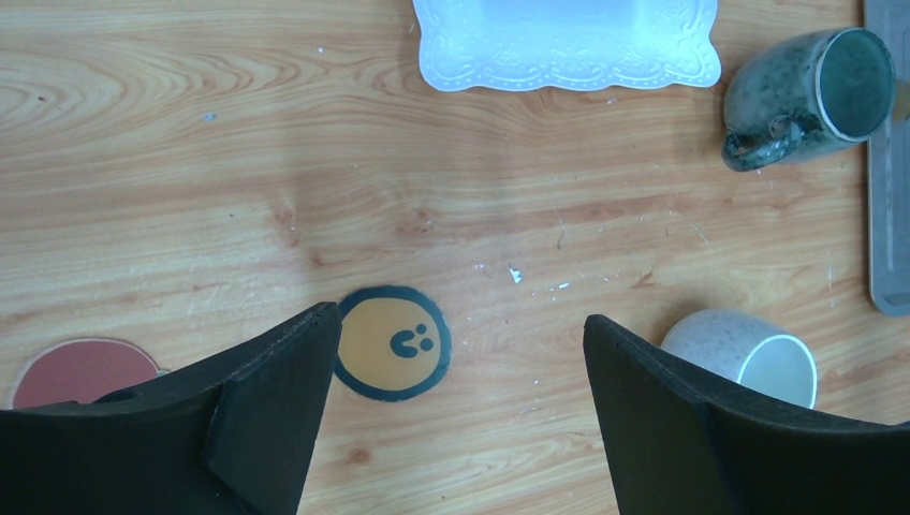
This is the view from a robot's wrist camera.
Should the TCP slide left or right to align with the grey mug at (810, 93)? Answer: Right, that's it.
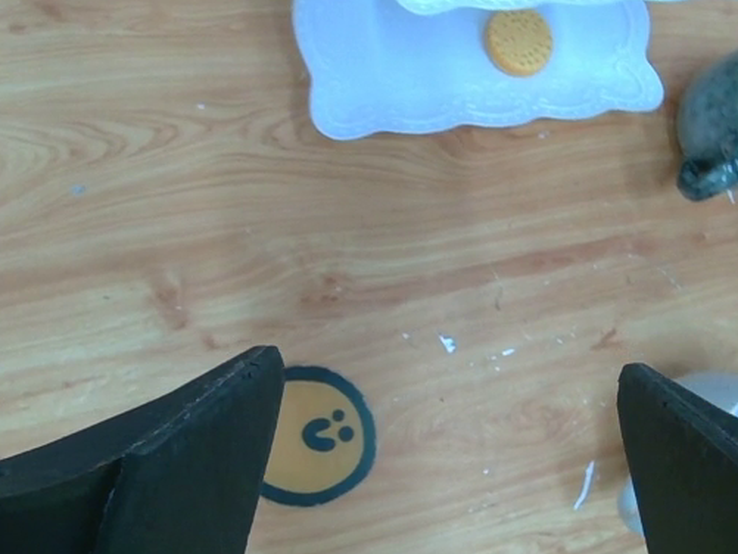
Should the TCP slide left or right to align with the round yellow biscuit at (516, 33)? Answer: Right, that's it.
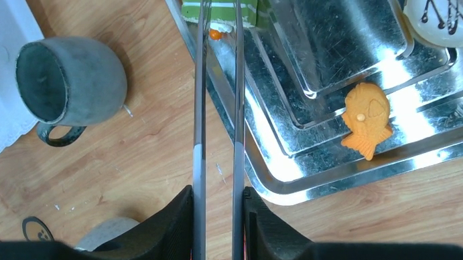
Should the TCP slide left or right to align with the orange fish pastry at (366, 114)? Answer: Right, that's it.
